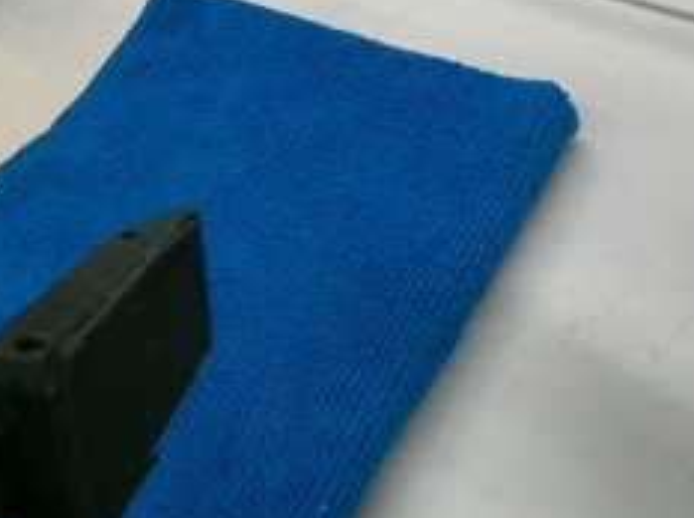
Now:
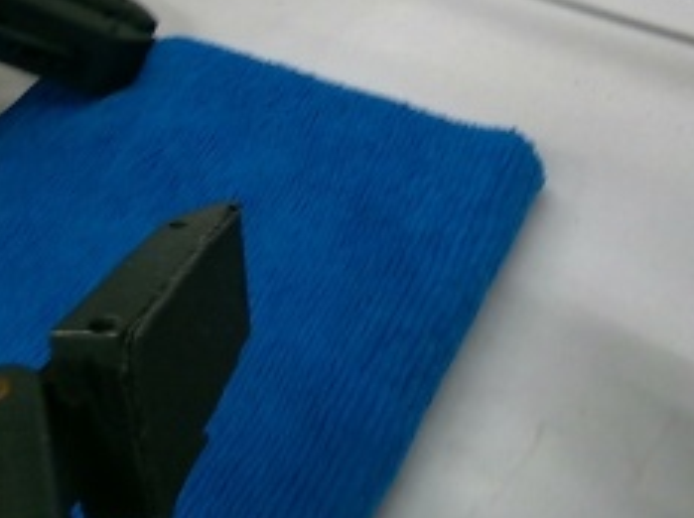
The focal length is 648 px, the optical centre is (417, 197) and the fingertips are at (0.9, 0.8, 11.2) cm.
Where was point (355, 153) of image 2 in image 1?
[418, 103]
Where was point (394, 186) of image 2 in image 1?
[450, 128]
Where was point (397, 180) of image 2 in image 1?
[453, 123]
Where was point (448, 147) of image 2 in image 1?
[495, 95]
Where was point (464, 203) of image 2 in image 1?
[509, 142]
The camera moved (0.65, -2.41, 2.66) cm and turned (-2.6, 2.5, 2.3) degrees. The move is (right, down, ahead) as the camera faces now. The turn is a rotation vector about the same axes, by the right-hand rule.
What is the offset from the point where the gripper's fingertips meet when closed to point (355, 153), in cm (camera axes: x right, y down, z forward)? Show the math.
Match in image 1: (418, 103)
Lens distortion: small
Corrected for the turn = (418, 103) rotated by (2.6, -2.5, -2.3) degrees = (385, 73)
Shift in y = 73 - 153 = -80 px
Pixels from centre = 73 - 197 = -124 px
Depth = (focal length * move down - pixels from centre * move ahead) / shift = (648 * (-2.41) - (-124) * 2.66) / (-80) = (-1561.68 - (-329.84)) / (-80) = -1231.84 / (-80) = 15.4 cm
Right of the camera = (x - centre x) * depth / focal length = (355 - 417) * 15.4 / 648 = -1.5 cm
Down from the camera = (y - centre y) * depth / focal length = (153 - 197) * 15.4 / 648 = -1.0 cm
Offset = (right, down, depth) - fingertips = (-1.5, -1.0, 15.4) - (0.9, 0.8, 11.2) = (-2.4, -1.8, 4.2) cm
If I closed now, would that point be between the fingertips? no
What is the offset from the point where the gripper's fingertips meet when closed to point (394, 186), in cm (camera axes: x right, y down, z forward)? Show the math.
Match in image 1: (450, 128)
Lens distortion: small
Corrected for the turn = (450, 128) rotated by (2.6, -2.5, -2.3) degrees = (418, 97)
Shift in y = 97 - 186 = -89 px
Pixels from centre = 97 - 197 = -100 px
Depth = (focal length * move down - pixels from centre * move ahead) / shift = (648 * (-2.41) - (-100) * 2.66) / (-89) = (-1561.68 - (-266)) / (-89) = -1295.68 / (-89) = 14.6 cm
Right of the camera = (x - centre x) * depth / focal length = (394 - 417) * 14.6 / 648 = -0.5 cm
Down from the camera = (y - centre y) * depth / focal length = (186 - 197) * 14.6 / 648 = -0.2 cm
Offset = (right, down, depth) - fingertips = (-0.5, -0.2, 14.6) - (0.9, 0.8, 11.2) = (-1.4, -1.0, 3.4) cm
If I closed now, would that point be between the fingertips? no
